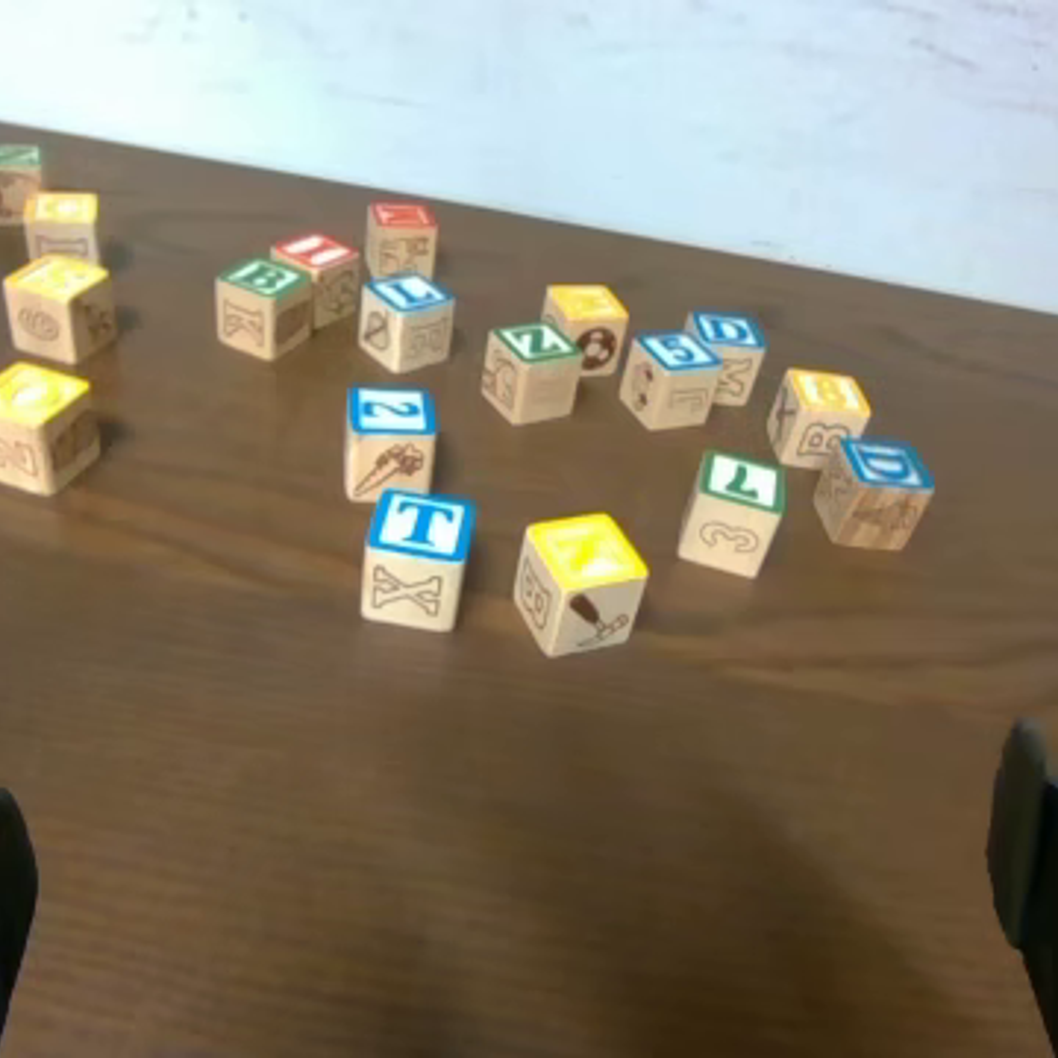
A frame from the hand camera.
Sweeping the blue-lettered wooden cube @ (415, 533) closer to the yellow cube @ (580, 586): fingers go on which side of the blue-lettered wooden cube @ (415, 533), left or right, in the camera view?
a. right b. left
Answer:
b
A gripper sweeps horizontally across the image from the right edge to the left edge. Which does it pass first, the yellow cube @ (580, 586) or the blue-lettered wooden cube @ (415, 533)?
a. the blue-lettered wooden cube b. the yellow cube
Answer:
b
